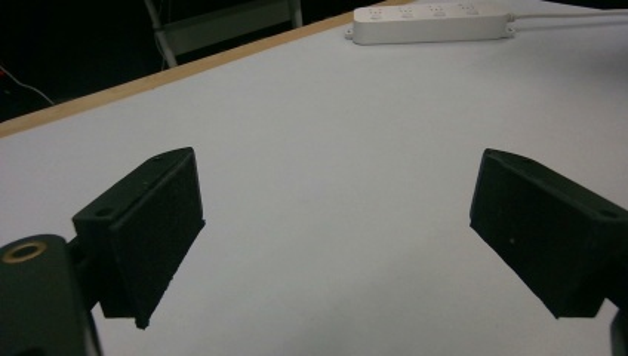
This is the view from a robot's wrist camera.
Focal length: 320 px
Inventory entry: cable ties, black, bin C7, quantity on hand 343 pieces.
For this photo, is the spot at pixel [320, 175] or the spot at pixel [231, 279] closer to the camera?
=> The spot at pixel [231, 279].
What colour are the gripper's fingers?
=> The gripper's fingers are black.
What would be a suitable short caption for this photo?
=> Open gripper above a nearly empty table
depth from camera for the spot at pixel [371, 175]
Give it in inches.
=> ~10.3 inches.
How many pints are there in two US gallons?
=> 16 pints
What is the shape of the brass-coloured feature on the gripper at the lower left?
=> It is shaped like a ring.
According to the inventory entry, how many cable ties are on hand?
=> There are 343 pieces on hand.
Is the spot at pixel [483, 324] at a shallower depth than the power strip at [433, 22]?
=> Yes.
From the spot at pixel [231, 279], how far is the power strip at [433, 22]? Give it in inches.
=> ~16.2 inches.
